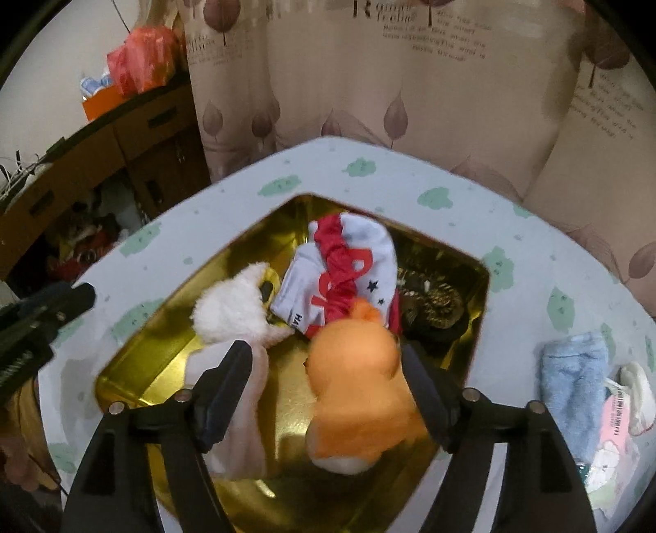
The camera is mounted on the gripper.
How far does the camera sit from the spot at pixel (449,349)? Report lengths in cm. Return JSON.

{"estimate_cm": 16.1}

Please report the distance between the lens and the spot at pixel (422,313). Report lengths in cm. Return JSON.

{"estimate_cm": 16.1}

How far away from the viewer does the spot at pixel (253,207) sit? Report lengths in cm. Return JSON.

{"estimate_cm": 29.2}

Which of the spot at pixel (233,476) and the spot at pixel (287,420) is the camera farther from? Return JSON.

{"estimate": "spot at pixel (287,420)"}

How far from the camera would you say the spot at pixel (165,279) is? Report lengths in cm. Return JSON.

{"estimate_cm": 21.8}

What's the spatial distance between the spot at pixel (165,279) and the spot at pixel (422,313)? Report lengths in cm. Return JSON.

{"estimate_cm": 23.6}

